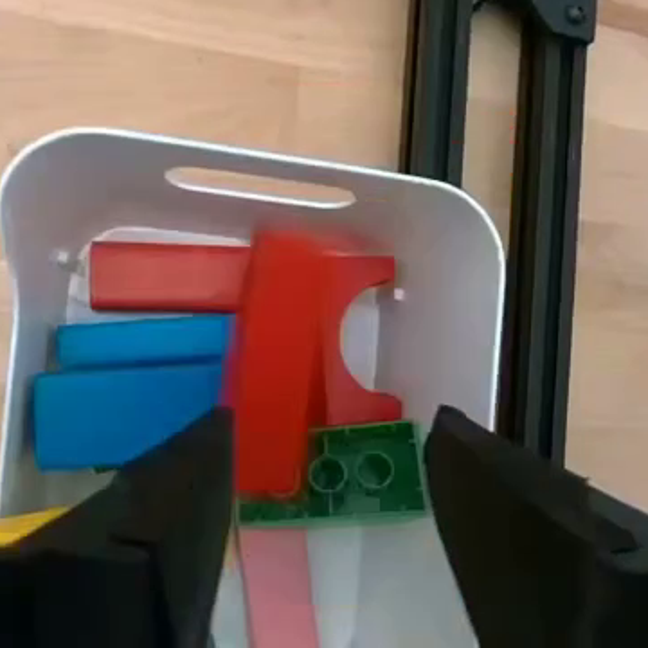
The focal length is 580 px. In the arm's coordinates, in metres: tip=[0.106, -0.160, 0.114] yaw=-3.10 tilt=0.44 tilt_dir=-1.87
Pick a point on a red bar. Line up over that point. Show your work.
Red bar: pixel (276, 360)
Going straight down, the gripper lands at: (283, 401)
Offset right in the image ≈ -0.002 m
Offset up in the image ≈ 0.012 m
Image right, in the arm's axes = (cos(yaw), sin(yaw)) = (cos(-3.10), sin(-3.10)) = (-0.999, -0.042)
Image up, in the arm's axes = (-sin(yaw), cos(yaw)) = (0.042, -0.999)
Move = offset right * image right + offset up * image up = -0.002 * (-0.999, -0.042) + 0.012 * (0.042, -0.999) = (0.003, -0.012) m
New position = tip + move = (0.106, -0.160) + (0.003, -0.012) = (0.109, -0.172) m
Length of the move = sqrt(0.003^2 + (-0.012)^2) = 0.012 m
Lined up before the move (within 0.02 m)? 0.012 < 0.02, so yes
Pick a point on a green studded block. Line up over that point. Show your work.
Green studded block: pixel (355, 476)
Going straight down, the gripper lands at: (283, 401)
Offset right in the image ≈ 0.028 m
Offset up in the image ≈ -0.026 m
Image right, in the arm's axes = (cos(yaw), sin(yaw)) = (cos(-3.10), sin(-3.10)) = (-0.999, -0.042)
Image up, in the arm's axes = (-sin(yaw), cos(yaw)) = (0.042, -0.999)
Move = offset right * image right + offset up * image up = 0.028 * (-0.999, -0.042) + (-0.026) * (0.042, -0.999) = (-0.029, 0.025) m
New position = tip + move = (0.106, -0.160) + (-0.029, 0.025) = (0.077, -0.135) m
Length of the move = sqrt((-0.029)^2 + 0.025^2) = 0.038 m
Lined up before the move (within 0.02 m)? 0.038 >= 0.02, so no
